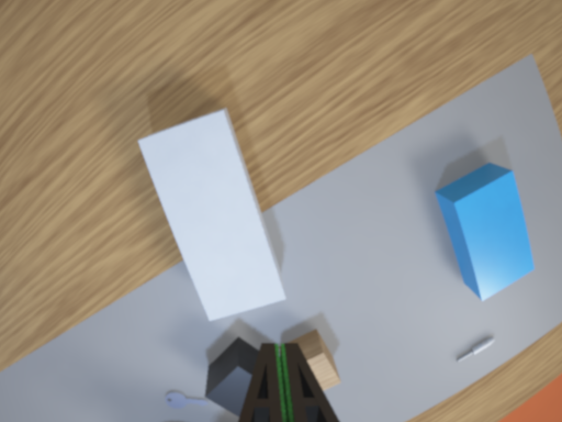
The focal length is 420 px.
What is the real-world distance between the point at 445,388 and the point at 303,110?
302 millimetres

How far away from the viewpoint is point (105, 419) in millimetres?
352

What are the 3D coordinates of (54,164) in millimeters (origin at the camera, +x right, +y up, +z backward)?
(-171, 37, -282)

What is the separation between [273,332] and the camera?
33.6 cm

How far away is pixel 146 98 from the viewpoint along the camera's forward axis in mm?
276

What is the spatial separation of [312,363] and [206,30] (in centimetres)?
25.6

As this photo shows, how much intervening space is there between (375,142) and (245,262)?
12.9 cm

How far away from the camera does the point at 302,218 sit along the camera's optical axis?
1.019ft

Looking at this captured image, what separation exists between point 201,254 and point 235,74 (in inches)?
4.94

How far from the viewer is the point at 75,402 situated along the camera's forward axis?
344 mm

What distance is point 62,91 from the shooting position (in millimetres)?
268

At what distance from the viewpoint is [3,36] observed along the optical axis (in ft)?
0.820

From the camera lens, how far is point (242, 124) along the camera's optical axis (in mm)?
288

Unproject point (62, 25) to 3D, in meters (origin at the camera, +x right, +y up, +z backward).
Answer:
(-0.157, 0.137, -0.254)
